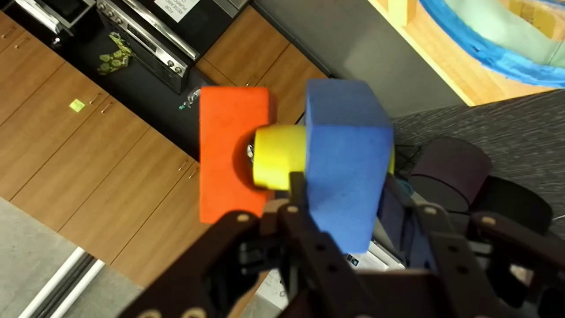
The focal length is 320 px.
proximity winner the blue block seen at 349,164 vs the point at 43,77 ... blue block seen at 349,164
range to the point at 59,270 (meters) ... 2.9
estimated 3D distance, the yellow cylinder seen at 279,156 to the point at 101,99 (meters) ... 2.8
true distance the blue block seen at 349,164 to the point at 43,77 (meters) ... 3.0
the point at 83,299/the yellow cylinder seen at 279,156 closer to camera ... yellow cylinder seen at 279,156
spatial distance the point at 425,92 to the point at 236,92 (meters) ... 2.2
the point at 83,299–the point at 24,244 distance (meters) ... 0.7
